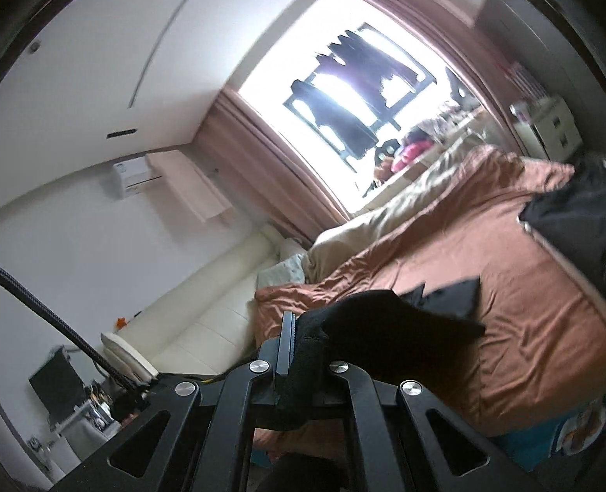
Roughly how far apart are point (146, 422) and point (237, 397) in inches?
1.16

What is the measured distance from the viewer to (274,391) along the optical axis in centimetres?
6.8

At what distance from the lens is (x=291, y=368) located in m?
0.08

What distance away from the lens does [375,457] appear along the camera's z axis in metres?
0.04

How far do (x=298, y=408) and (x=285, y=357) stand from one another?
0.079ft

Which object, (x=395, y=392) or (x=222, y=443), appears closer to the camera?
(x=222, y=443)

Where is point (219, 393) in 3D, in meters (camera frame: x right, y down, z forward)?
(-0.026, 0.046, 0.062)

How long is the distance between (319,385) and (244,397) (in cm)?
2.6

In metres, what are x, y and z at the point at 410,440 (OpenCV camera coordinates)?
(0.030, 0.052, 0.045)

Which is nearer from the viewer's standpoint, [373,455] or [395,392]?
[373,455]

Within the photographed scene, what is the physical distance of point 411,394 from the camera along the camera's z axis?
0.06 m

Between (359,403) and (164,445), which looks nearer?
(164,445)

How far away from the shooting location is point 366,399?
5.8cm

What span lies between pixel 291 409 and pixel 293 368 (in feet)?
0.06

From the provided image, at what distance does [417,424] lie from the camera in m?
0.05

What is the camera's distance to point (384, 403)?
0.06 m

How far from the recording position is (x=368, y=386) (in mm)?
65
